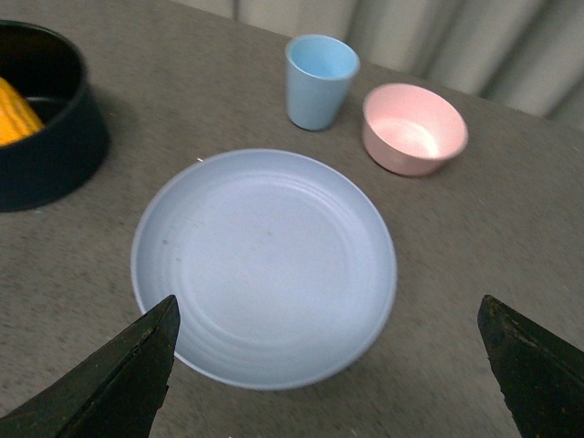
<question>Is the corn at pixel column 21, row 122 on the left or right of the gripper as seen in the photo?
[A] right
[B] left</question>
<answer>[B] left</answer>
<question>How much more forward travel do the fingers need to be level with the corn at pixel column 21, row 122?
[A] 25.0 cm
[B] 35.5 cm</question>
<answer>[A] 25.0 cm</answer>
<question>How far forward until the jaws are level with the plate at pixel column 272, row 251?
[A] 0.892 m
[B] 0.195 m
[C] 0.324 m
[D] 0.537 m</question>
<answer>[B] 0.195 m</answer>
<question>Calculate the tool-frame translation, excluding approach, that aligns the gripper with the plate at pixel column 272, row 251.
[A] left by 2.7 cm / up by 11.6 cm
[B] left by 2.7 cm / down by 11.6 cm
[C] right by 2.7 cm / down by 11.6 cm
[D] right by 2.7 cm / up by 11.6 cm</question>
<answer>[B] left by 2.7 cm / down by 11.6 cm</answer>
